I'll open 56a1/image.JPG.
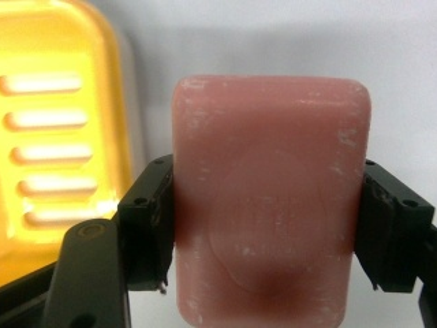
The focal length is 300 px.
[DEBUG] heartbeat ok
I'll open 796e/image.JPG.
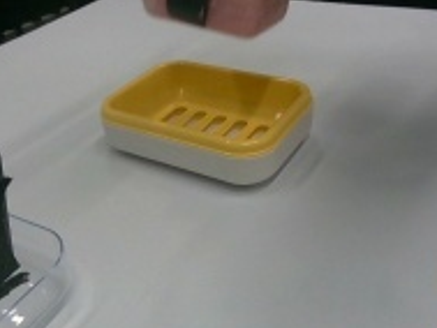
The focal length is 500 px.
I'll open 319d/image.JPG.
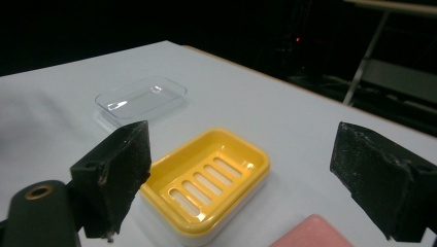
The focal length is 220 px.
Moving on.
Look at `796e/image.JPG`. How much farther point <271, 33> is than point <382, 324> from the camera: 0.302 m.
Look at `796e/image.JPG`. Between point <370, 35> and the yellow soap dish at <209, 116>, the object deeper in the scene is point <370, 35>.
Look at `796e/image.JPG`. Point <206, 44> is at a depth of 0.509 m.
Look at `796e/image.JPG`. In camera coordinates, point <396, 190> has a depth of 0.300 m.
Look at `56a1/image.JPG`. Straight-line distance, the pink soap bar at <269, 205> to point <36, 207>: 0.129 m.
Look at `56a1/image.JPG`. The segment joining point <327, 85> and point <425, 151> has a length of 0.110 m.
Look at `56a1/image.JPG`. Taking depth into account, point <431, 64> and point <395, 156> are 0.047 m apart.
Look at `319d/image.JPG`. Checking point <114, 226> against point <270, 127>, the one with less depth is point <114, 226>.
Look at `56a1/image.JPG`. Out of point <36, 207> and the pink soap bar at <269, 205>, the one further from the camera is point <36, 207>.
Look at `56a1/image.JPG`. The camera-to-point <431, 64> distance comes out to 0.140 m.
